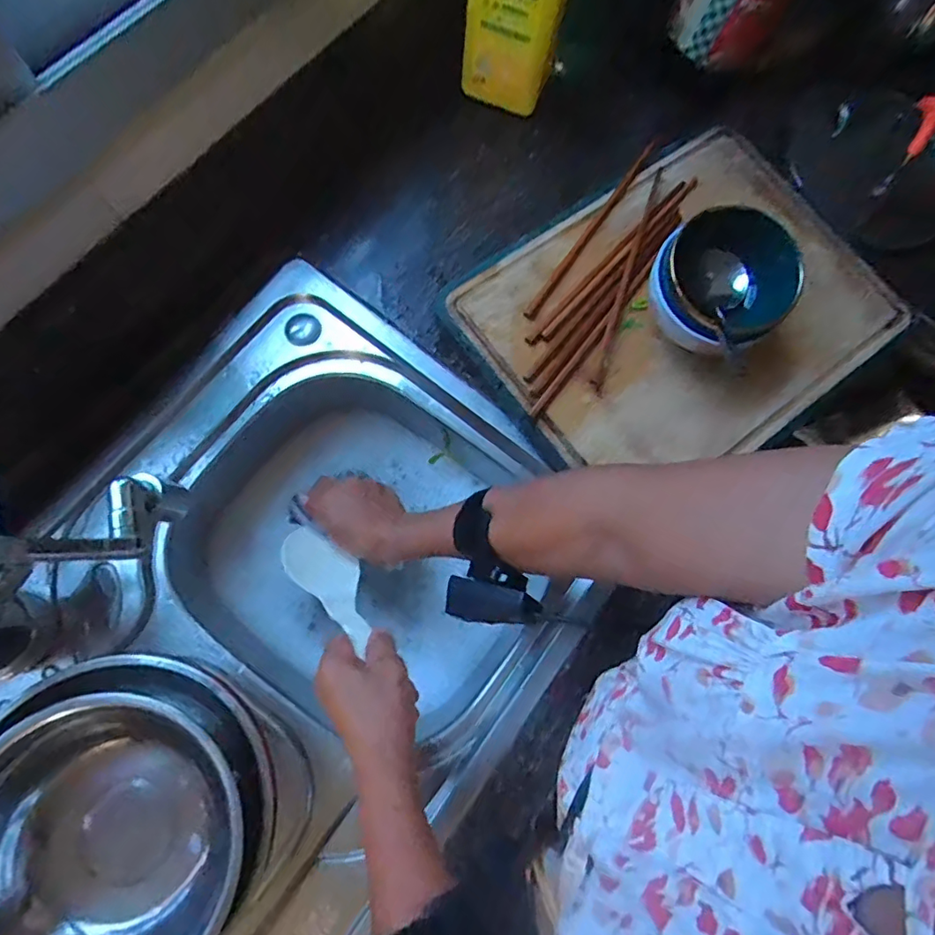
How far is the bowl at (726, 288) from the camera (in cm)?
46.8
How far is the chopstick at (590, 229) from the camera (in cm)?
51.7
